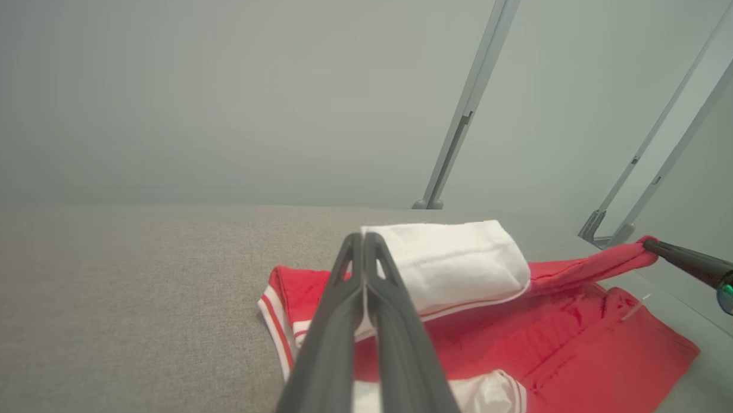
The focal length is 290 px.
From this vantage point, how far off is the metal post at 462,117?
Around 74.5 cm.

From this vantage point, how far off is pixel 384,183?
Around 74.8 cm.

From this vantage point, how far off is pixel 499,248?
Around 16.8 cm.

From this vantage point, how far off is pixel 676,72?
Around 94.3 cm.

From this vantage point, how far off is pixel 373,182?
Around 73.3 cm.

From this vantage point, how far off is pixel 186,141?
Around 53.5 cm.

